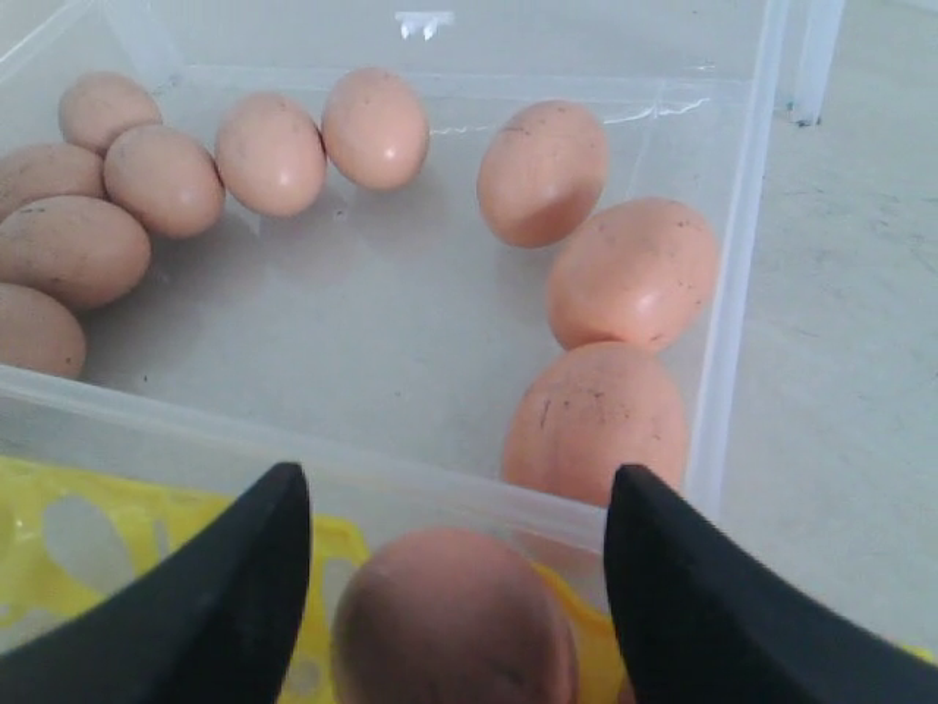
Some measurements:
| the brown egg at pixel (x=455, y=624) alignment move from the gripper's centerline | Left 0.001 m, down 0.012 m |
